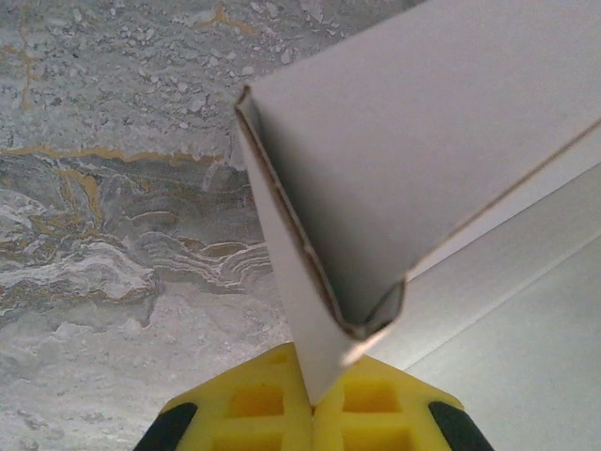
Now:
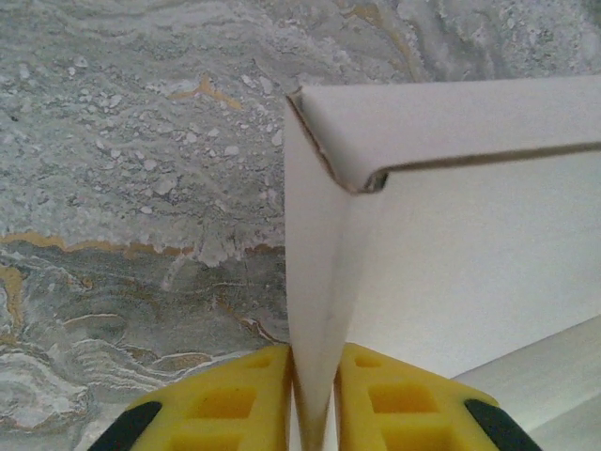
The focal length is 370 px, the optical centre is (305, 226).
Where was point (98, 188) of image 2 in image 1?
[144, 109]
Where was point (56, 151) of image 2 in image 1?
[109, 80]
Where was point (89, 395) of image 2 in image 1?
[156, 275]
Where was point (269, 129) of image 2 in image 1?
[277, 49]
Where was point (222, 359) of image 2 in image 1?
[255, 248]
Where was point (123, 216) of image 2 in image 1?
[166, 131]
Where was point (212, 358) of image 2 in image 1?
[247, 247]
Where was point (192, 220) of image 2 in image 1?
[221, 132]
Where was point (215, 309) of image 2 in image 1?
[246, 206]
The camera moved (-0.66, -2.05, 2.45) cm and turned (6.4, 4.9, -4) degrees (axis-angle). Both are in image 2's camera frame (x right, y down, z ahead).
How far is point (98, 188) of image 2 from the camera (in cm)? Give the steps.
In image 1: (144, 109)
Lens distortion: small
Corrected for the turn = (144, 109) rotated by (-6.4, -4.9, 4) degrees = (118, 137)
Disparity in y = 137 - 188 = -51 px
Pixels from centre = 137 - 226 = -89 px
Depth = (focal length * move down - pixels from centre * move ahead) / disparity = (370 * (-2.05) - (-89) * 2.45) / (-51) = (-758.5 - (-218.05)) / (-51) = -540.45 / (-51) = 10.6 cm
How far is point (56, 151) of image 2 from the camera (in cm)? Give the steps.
In image 1: (109, 80)
Lens distortion: small
Corrected for the turn = (109, 80) rotated by (-6.4, -4.9, 4) degrees = (85, 106)
Disparity in y = 106 - 151 = -45 px
Pixels from centre = 106 - 226 = -120 px
Depth = (focal length * move down - pixels from centre * move ahead) / disparity = (370 * (-2.05) - (-120) * 2.45) / (-45) = (-758.5 - (-294)) / (-45) = -464.5 / (-45) = 10.3 cm
